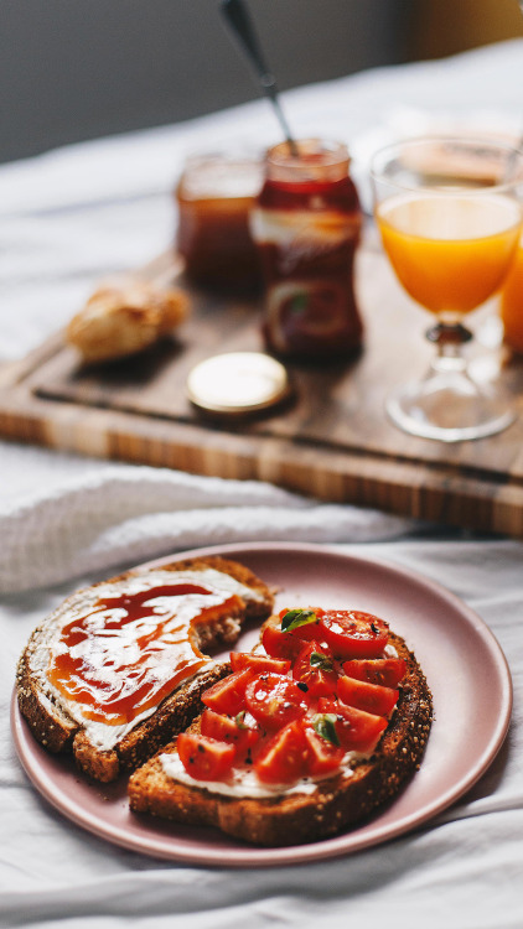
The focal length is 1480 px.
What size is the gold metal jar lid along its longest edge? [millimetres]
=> 65
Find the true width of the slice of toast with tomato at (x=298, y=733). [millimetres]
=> 85
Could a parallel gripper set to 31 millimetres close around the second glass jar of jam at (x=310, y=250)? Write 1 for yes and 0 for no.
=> 0
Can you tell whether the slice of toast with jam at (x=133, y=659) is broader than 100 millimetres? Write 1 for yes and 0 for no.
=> 0
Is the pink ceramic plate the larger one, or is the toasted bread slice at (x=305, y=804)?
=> pink ceramic plate
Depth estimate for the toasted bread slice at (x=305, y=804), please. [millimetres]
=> 613
